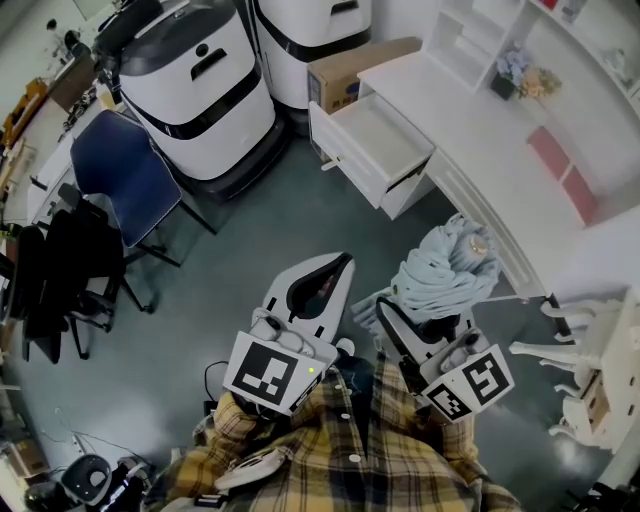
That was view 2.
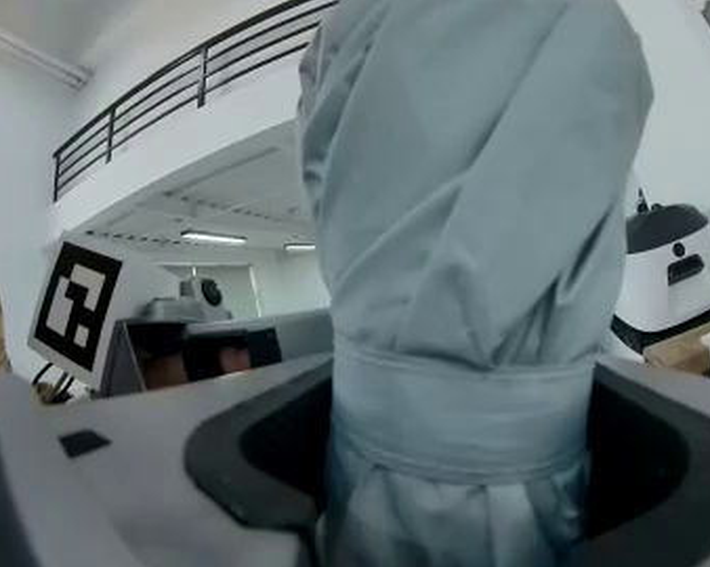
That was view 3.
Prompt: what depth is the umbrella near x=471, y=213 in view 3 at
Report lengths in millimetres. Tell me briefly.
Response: The umbrella near x=471, y=213 in view 3 sits about 62 mm away.

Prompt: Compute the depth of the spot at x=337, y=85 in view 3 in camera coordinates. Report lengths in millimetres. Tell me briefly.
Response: Looks like 73 mm.

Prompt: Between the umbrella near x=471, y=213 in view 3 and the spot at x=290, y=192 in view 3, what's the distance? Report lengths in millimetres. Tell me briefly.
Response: About 4327 mm.

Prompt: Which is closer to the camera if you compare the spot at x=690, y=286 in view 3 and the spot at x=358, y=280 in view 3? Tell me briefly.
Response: The spot at x=358, y=280 in view 3, I think.

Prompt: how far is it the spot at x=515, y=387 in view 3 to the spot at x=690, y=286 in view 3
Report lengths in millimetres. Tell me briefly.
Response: Roughly 1242 mm in a straight line.

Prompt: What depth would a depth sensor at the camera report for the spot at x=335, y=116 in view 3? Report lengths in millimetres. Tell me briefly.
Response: 76 mm from the camera.

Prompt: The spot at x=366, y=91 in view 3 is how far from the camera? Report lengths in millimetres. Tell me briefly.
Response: Roughly 67 mm from the viewpoint.

